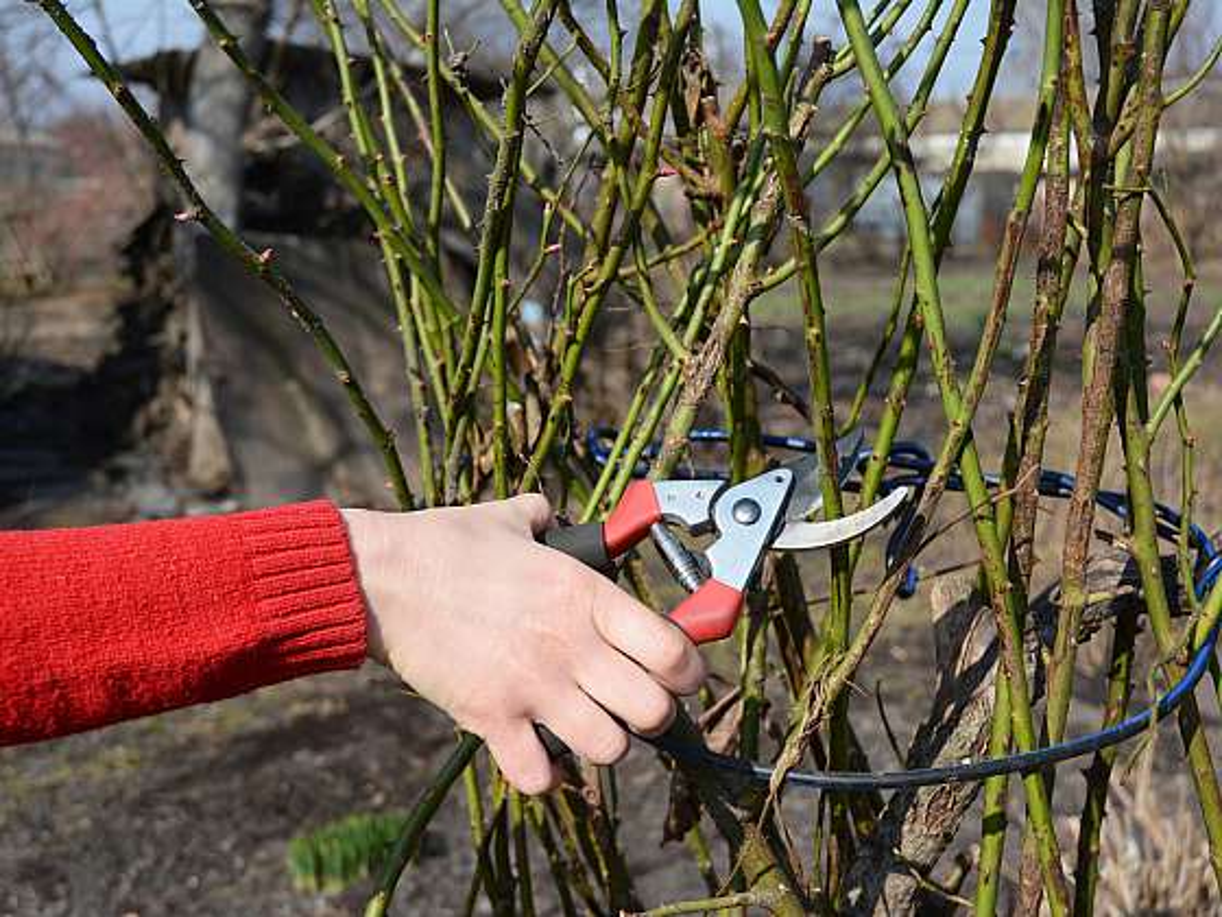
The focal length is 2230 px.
<question>Does the pruning shears stretch wider than 3 centimetres?</question>
<answer>yes</answer>
<question>The pruning shears is how far from the camera (cm)? Leave out the unit.</question>
<answer>92.8</answer>
